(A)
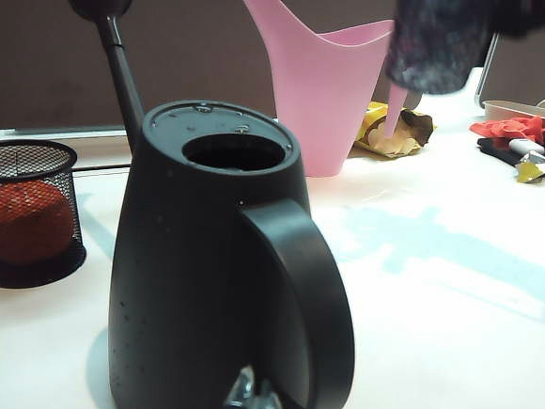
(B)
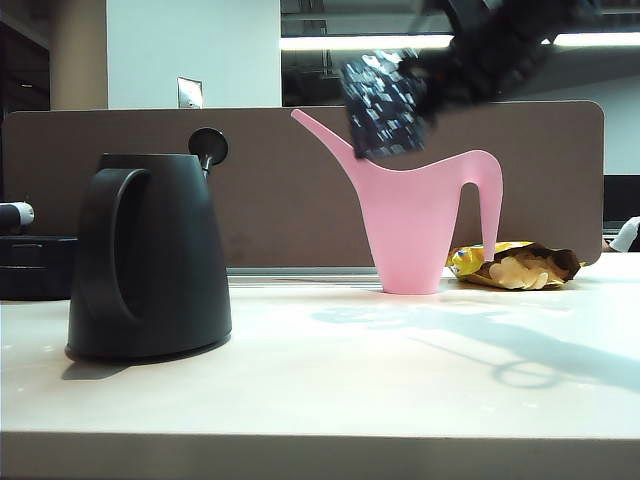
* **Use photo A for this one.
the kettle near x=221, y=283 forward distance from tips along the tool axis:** 9 centimeters
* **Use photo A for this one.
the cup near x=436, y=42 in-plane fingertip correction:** 11 centimeters to the right, 4 centimeters up
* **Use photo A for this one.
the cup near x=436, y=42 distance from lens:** 32 centimeters
